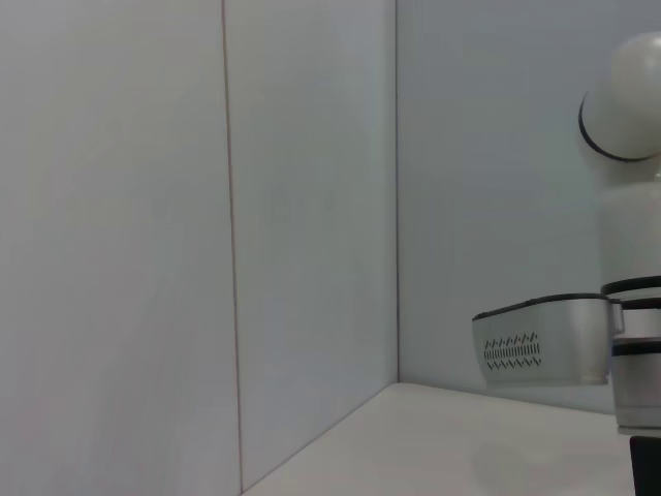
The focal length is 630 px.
### Who's farther from the camera here, point (199,184) or point (447,338)?
point (447,338)

### What distance separates point (407,335) from point (322,249)? [centimetres] A rough figure will do.
26 cm

### How much distance separates the camera from point (322,249)? [centimetres] A rough figure will do.
73 cm

